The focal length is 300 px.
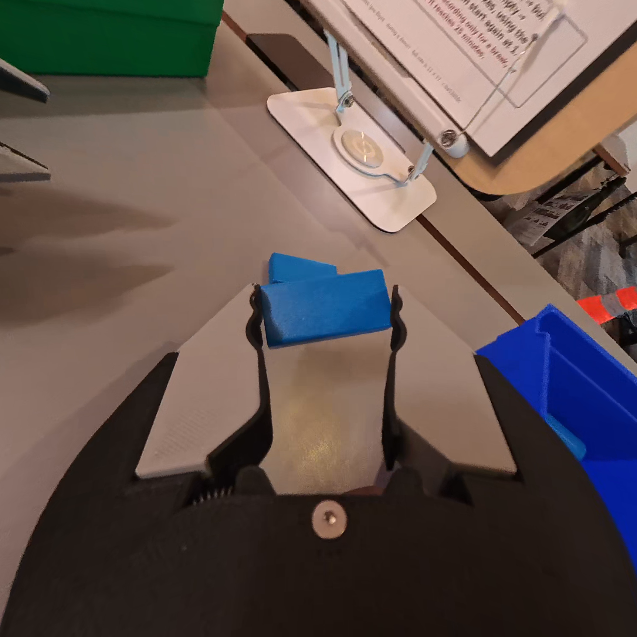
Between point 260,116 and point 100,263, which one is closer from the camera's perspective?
point 100,263

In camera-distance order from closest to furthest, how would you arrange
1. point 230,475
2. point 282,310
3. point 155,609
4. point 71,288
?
point 155,609, point 230,475, point 282,310, point 71,288

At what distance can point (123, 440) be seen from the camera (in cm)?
6.8

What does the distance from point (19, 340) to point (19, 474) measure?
0.231ft

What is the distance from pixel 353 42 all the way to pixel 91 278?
0.261 meters

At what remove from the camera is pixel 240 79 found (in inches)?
13.98

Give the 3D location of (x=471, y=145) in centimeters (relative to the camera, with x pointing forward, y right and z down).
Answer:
(23.7, 12.6, -14.1)

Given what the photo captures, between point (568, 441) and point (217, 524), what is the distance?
359 millimetres

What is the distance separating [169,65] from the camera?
0.296m

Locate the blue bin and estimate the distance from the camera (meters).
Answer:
[587, 382], 0.260 meters

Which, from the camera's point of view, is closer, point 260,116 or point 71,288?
point 71,288

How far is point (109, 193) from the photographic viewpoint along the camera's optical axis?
230 millimetres

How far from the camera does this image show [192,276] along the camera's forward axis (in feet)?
0.755

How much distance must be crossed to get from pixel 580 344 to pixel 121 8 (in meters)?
0.457

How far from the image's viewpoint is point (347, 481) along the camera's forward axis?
214 millimetres

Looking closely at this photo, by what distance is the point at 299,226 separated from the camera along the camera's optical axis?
0.297m

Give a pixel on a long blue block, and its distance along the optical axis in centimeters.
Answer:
[324, 311], 13.7 centimeters

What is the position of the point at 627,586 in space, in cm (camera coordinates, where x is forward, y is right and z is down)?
(4.5, 4.8, 4.1)

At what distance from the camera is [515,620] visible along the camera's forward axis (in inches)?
1.55
